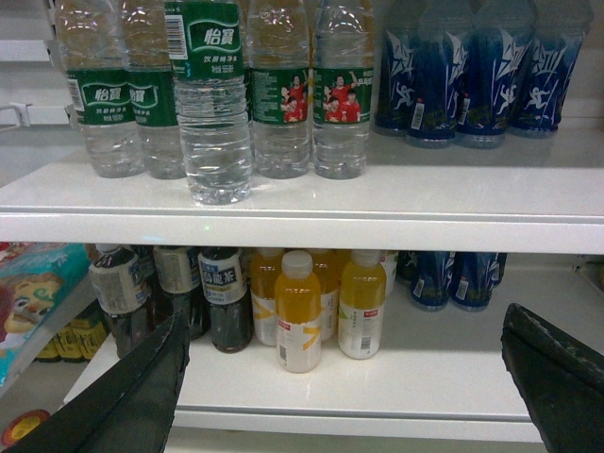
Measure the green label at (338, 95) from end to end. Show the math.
Actual size ≈ 5.7 cm
Edges: (314, 95), (370, 95)
Apparent size = 370 − 314 = 56 px
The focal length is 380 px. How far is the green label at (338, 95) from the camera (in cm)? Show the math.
Distance from the camera = focal length × actual size ÷ apparent size = 380 × 5.7 ÷ 56 = 38.7 cm
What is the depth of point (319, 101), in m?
0.391
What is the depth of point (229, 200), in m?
0.365
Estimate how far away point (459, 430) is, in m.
0.495
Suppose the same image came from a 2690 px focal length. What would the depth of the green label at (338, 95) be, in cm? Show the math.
Distance from the camera = focal length × actual size ÷ apparent size = 2690 × 5.7 ÷ 56 = 273.8 cm
